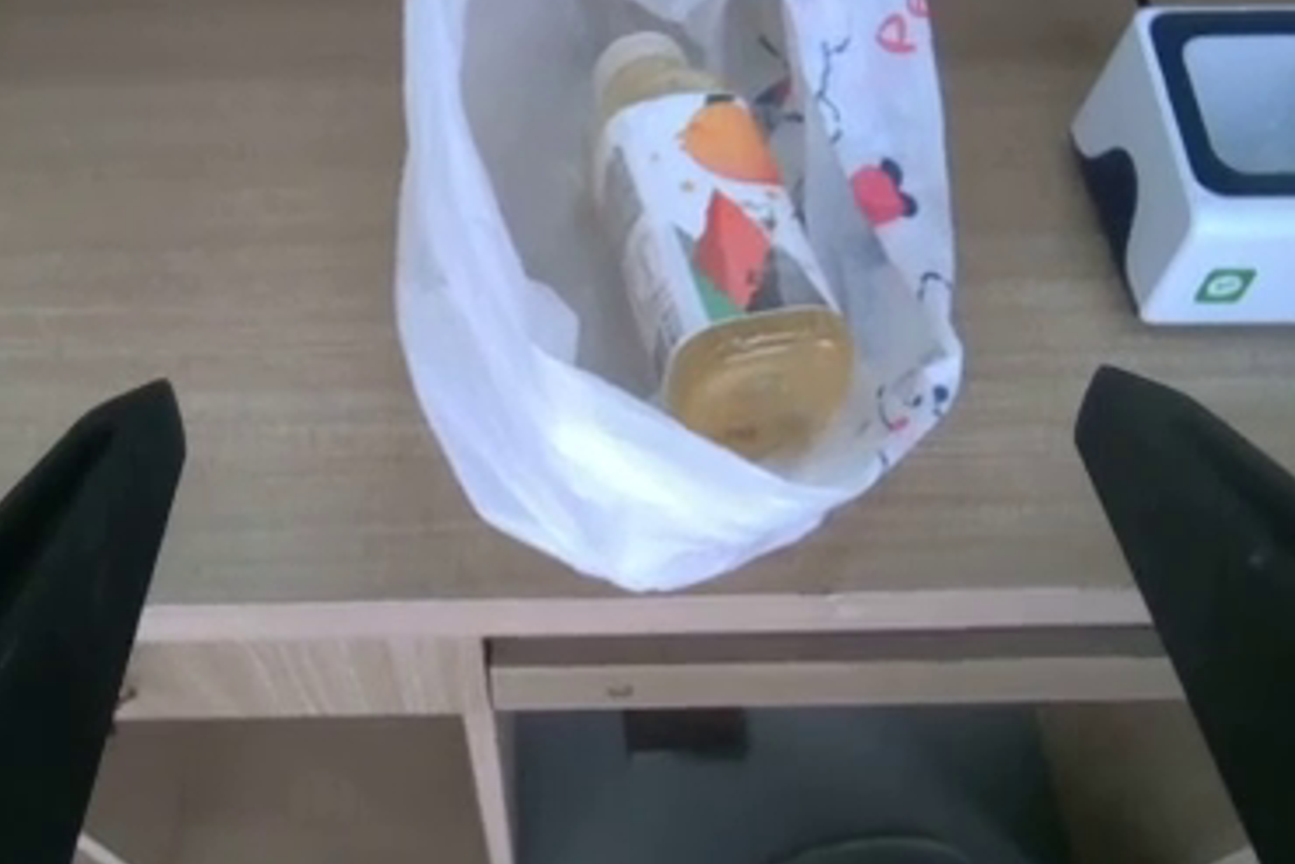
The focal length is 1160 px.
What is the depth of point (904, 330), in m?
0.40
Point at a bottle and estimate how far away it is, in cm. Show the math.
Pixel: (747, 337)
Edges: (623, 276), (795, 217)
Size in the image = √((795 − 623)² + (276 − 217)²) = 182 px
True size ≈ 6.3 cm
Depth = focal length × true size ÷ size in the image = 1160 × 6.3 ÷ 182 = 40.2 cm
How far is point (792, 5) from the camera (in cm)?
44.5
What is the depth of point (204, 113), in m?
0.52
